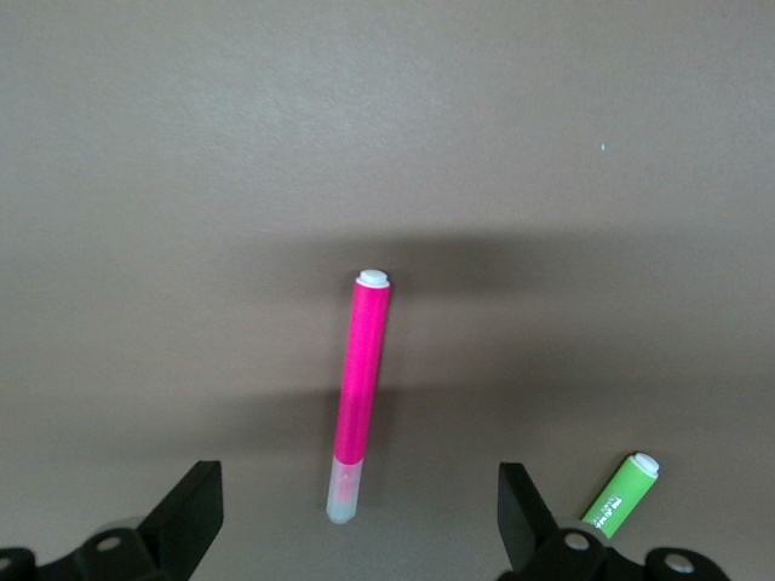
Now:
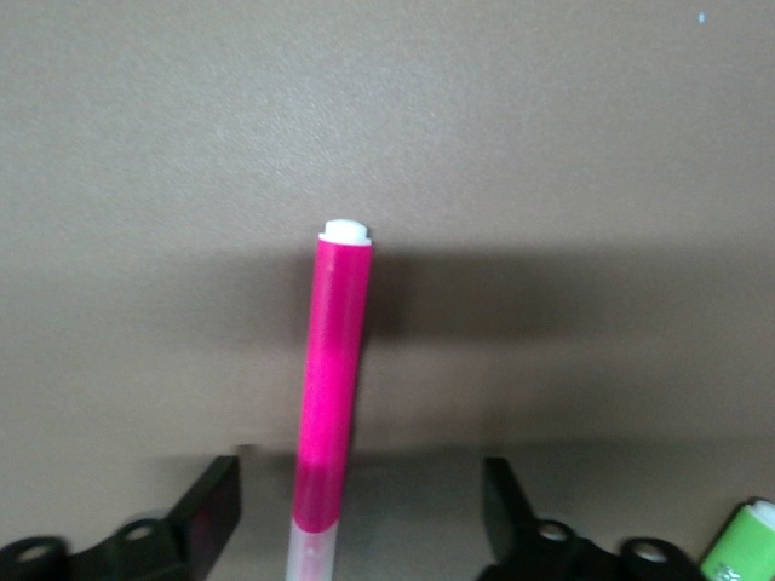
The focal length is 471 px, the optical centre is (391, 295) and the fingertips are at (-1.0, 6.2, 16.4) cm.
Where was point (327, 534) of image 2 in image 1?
[357, 465]
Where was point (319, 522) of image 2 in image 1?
[352, 456]
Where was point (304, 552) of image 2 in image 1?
[341, 477]
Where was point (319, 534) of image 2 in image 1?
[352, 465]
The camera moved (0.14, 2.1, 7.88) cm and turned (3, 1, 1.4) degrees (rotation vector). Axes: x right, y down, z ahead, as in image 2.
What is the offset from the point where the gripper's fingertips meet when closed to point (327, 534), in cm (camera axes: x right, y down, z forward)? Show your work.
In image 1: (357, 465)
Lens distortion: small
With the camera's turn undone = (357, 465) rotated by (-3, -1, -1.4) degrees = (352, 495)
Shift in y = 495 - 534 = -39 px
Pixels from centre = 495 - 295 = 200 px
Depth = (focal length · move down - pixels from centre · move ahead) / shift = (471 · 2.1 - 200 · 7.88) / (-39) = (989.1 - 1576) / (-39) = -586.9 / (-39) = 15.0 cm
Right of the camera = (x - centre x) · depth / focal length = (327 - 391) · 15.0 / 471 = -2.0 cm
Down from the camera = (y - centre y) · depth / focal length = (534 - 295) · 15.0 / 471 = 7.6 cm
Offset = (right, down, depth) - fingertips = (-2.0, 7.6, 15.0) - (-1.0, 6.2, 16.4) = (-1.0, 1.4, -1.4) cm
Would the fingertips close on that exact spot? maybe
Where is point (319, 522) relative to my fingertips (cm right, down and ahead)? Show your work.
In image 1: (352, 456)
Lens distortion: small
With the camera's turn undone = (352, 456) rotated by (-3, -1, -1.4) degrees = (347, 485)
Shift in y = 485 - 522 = -37 px
Pixels from centre = 485 - 295 = 190 px
Depth = (focal length · move down - pixels from centre · move ahead) / shift = (471 · 2.1 - 190 · 7.88) / (-37) = (989.1 - 1497.2) / (-37) = -508.1 / (-37) = 13.7 cm
Right of the camera = (x - centre x) · depth / focal length = (319 - 391) · 13.7 / 471 = -2.1 cm
Down from the camera = (y - centre y) · depth / focal length = (522 - 295) · 13.7 / 471 = 6.6 cm
Offset = (right, down, depth) - fingertips = (-2.1, 6.6, 13.7) - (-1.0, 6.2, 16.4) = (-1.1, 0.4, -2.7) cm
Would the fingertips close on that exact spot? maybe
